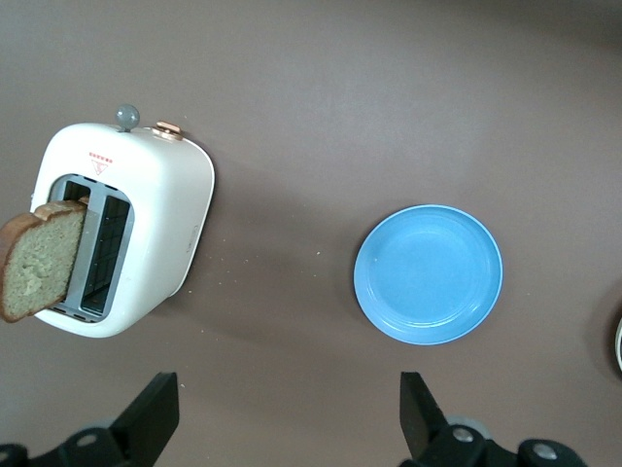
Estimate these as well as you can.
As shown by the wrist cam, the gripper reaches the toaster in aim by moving up.
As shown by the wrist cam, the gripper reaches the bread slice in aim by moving up.
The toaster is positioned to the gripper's left.
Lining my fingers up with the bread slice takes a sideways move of 23.5 cm to the left.
